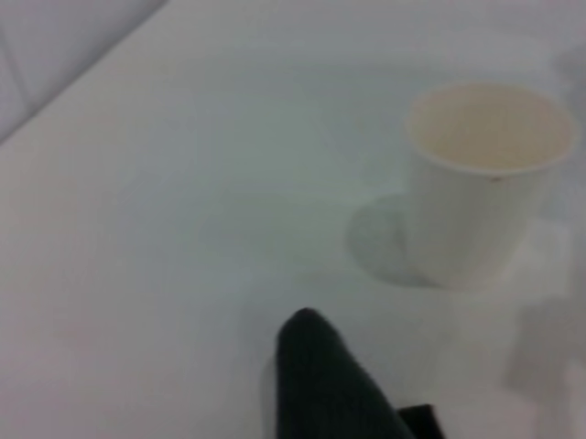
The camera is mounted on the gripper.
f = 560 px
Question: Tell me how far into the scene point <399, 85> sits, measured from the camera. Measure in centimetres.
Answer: 42.5 cm

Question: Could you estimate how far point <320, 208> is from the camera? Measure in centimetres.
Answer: 32.6 cm

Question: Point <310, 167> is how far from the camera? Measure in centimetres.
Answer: 35.6 cm

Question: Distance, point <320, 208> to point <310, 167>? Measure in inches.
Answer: 1.6 in

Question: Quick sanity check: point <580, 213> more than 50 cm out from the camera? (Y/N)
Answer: N

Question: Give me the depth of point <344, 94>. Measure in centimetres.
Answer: 41.9 cm

